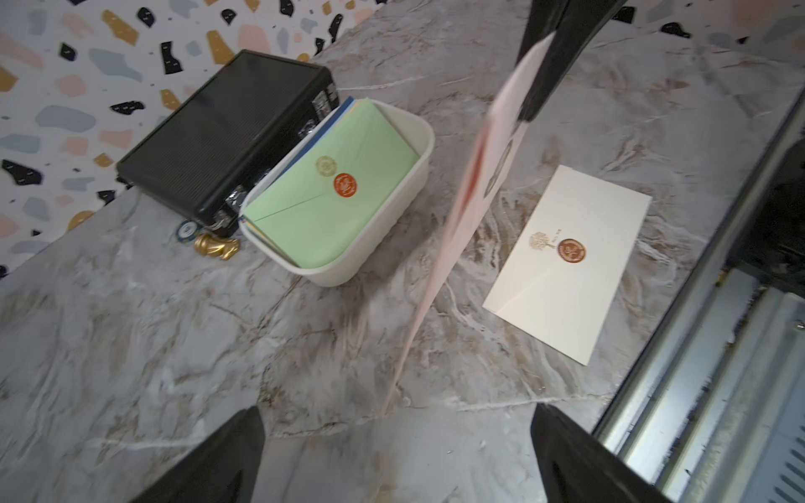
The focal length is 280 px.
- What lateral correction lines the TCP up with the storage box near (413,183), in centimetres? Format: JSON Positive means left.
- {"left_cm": -2.0}
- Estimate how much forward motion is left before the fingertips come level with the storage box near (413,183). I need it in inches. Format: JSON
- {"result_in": 11.4}
